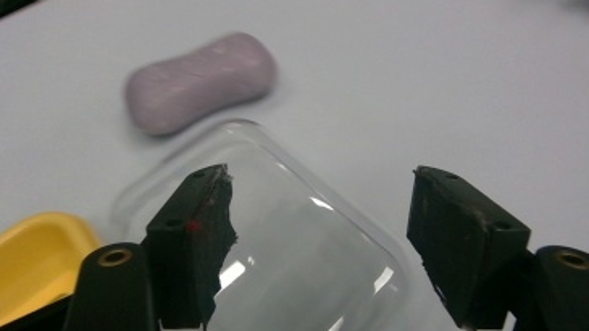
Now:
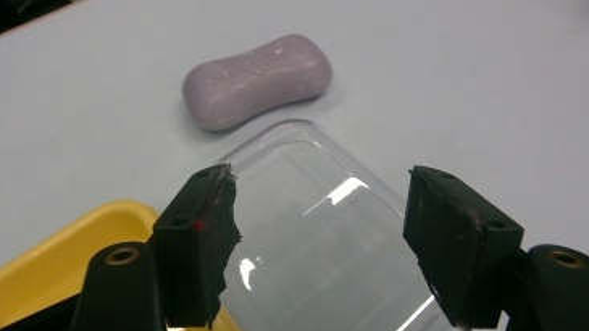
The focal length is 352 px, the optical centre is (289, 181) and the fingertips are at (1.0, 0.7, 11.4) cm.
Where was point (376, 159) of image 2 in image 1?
[325, 161]
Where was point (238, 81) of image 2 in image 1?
[178, 83]
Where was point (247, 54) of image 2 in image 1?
[187, 55]
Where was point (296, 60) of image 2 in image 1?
[238, 59]
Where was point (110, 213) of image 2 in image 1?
[37, 227]
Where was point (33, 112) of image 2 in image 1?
out of view
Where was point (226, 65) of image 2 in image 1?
[165, 67]
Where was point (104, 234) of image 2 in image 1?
[30, 249]
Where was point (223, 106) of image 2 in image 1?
[163, 109]
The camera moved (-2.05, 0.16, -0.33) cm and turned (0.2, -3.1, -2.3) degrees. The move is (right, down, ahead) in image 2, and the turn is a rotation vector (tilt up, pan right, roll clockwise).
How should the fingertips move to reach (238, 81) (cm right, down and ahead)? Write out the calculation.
In image 1: (178, 83)
Lens distortion: small
With the camera's turn undone = (178, 83) rotated by (-0.2, 3.1, 2.3) degrees = (203, 82)
Shift in x = 203 - 238 = -35 px
Pixels from centre = 203 - 289 = -86 px
Depth = (focal length · move right - pixels from centre · move ahead) / shift = (352 · (-2.05) - (-86) · (-0.33)) / (-35) = (-721.6 - 28.38) / (-35) = -749.98 / (-35) = 21.4 cm
Right of the camera = (x - centre x) · depth / focal length = (238 - 289) · 21.4 / 352 = -3.1 cm
Down from the camera = (y - centre y) · depth / focal length = (81 - 181) · 21.4 / 352 = -6.1 cm
From the fingertips = (right, down, depth) - fingertips = (-3.1, -6.1, 21.4) - (1.0, 0.7, 11.4) = (-4.1, -6.8, 10.0) cm
Between the fingers? no
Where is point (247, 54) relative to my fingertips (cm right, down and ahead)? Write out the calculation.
In image 1: (187, 55)
Lens distortion: small
With the camera's turn undone = (187, 55) rotated by (-0.2, 3.1, 2.3) degrees = (212, 55)
Shift in x = 212 - 247 = -35 px
Pixels from centre = 212 - 289 = -77 px
Depth = (focal length · move right - pixels from centre · move ahead) / shift = (352 · (-2.05) - (-77) · (-0.33)) / (-35) = (-721.6 - 25.41) / (-35) = -747.01 / (-35) = 21.3 cm
Right of the camera = (x - centre x) · depth / focal length = (247 - 289) · 21.3 / 352 = -2.5 cm
Down from the camera = (y - centre y) · depth / focal length = (54 - 181) · 21.3 / 352 = -7.7 cm
From the fingertips = (right, down, depth) - fingertips = (-2.5, -7.7, 21.3) - (1.0, 0.7, 11.4) = (-3.5, -8.4, 9.9) cm
Between the fingers? no
